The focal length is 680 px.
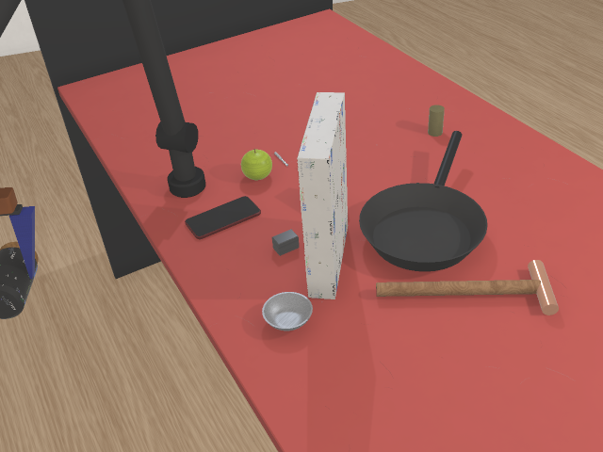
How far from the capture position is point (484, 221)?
4.215 ft

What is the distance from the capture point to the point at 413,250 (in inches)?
50.95

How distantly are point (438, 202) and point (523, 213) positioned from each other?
0.550 feet

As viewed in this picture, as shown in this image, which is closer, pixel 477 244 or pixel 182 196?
pixel 477 244

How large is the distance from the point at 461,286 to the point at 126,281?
4.920ft

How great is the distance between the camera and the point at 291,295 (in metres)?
1.195

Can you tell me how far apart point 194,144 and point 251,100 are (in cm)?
41.1

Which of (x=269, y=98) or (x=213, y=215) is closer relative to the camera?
(x=213, y=215)

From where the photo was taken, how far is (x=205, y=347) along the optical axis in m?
2.126

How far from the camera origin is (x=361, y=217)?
1.315 m

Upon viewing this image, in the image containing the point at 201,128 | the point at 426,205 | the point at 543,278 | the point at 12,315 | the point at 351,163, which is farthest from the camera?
the point at 201,128

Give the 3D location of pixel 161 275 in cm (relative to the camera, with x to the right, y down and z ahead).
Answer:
(-49.4, 17.5, 239.8)

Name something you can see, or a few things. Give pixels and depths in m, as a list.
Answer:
- bowl [287, 311]: 1.191 m
- pan [424, 221]: 1.357 m
- hammer [480, 287]: 1.181 m
- phone [222, 217]: 1.400 m

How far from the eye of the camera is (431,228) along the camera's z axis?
1.340m

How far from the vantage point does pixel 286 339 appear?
45.11 inches

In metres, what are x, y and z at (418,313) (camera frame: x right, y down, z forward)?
(0.202, 0.150, 1.174)

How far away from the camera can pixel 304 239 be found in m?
1.131

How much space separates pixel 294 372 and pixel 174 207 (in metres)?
0.522
